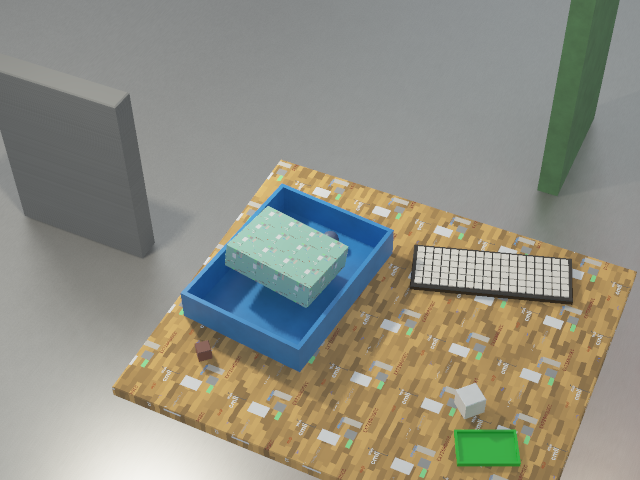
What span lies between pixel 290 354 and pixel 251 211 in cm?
48.2

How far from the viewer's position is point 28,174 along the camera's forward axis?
3582 mm

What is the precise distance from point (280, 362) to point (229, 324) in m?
0.14

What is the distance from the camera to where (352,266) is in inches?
99.43

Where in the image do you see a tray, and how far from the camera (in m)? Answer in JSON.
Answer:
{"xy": [487, 447], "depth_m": 2.186}

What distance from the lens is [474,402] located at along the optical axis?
7.250 ft

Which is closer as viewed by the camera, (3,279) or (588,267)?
(588,267)

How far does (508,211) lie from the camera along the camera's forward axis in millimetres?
3751

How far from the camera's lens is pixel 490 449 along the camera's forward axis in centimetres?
218.3

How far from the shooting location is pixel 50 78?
3.26 metres

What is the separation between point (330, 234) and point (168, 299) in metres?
1.09

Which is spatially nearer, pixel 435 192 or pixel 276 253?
pixel 276 253

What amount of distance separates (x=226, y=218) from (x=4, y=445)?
41.88 inches

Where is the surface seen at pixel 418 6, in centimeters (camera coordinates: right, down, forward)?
(40.7, -96.4, 459.1)

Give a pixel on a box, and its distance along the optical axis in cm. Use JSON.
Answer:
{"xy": [286, 256], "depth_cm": 239.3}

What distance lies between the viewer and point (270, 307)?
2.44 metres

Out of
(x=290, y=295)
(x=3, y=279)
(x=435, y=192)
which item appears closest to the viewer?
(x=290, y=295)

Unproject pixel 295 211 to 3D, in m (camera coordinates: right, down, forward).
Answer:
(-0.058, -0.068, 2.639)

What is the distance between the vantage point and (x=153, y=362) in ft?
7.69
